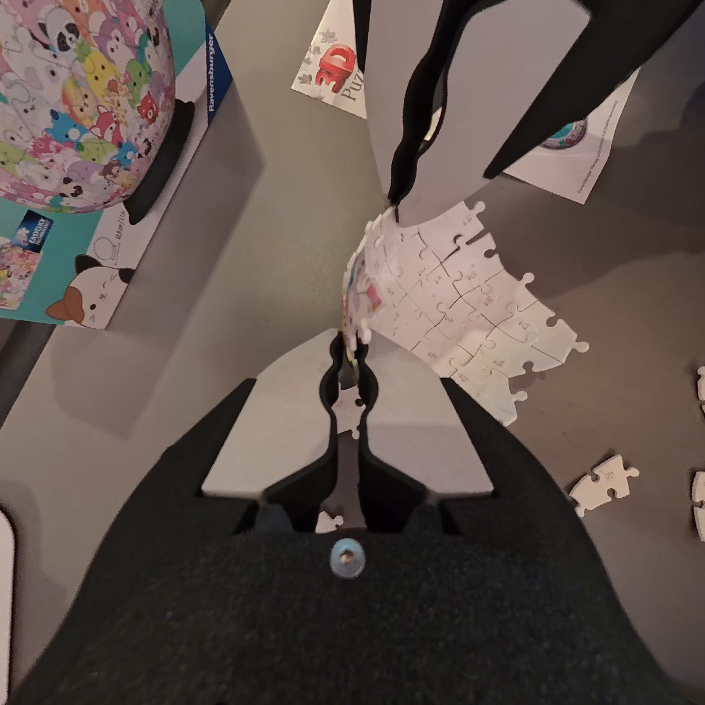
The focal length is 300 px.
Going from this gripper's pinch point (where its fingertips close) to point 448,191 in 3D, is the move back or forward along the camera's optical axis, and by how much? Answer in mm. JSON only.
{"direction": "back", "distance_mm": 31}

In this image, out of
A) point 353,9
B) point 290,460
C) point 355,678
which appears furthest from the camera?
point 353,9

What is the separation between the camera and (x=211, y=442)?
7.3cm

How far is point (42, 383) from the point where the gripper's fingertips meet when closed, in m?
0.213

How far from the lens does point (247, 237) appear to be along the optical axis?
19.8 cm

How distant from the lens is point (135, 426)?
194 mm

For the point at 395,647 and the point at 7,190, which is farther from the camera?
the point at 7,190

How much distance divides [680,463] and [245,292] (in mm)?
301

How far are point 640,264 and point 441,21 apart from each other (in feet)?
0.659

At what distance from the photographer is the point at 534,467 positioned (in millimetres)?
68

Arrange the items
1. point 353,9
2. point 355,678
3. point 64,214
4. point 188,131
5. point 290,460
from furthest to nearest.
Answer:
point 188,131
point 64,214
point 353,9
point 290,460
point 355,678

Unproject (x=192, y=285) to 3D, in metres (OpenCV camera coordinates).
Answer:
(-0.106, -0.045, 0.197)

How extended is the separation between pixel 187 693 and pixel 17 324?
26.6 cm

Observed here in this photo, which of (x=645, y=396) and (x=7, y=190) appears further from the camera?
(x=645, y=396)

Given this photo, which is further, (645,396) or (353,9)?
(645,396)

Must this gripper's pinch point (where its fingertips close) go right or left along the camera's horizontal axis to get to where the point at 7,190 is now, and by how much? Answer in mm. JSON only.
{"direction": "left", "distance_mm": 139}

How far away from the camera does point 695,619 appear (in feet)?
0.605

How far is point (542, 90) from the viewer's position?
0.075 m

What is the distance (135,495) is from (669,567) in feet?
0.964

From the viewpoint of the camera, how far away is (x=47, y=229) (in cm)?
13.9

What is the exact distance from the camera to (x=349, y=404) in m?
0.190

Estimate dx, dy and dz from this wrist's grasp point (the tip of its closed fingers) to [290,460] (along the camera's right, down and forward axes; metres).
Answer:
(-0.013, 0.035, -0.074)

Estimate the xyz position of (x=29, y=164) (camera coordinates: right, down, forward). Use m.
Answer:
(-0.134, -0.078, 0.123)

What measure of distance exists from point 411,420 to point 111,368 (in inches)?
8.29

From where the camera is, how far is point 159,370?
19.5 centimetres

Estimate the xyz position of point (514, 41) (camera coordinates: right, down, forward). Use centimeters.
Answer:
(4.0, -7.6, 7.3)

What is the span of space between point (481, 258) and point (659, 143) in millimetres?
153
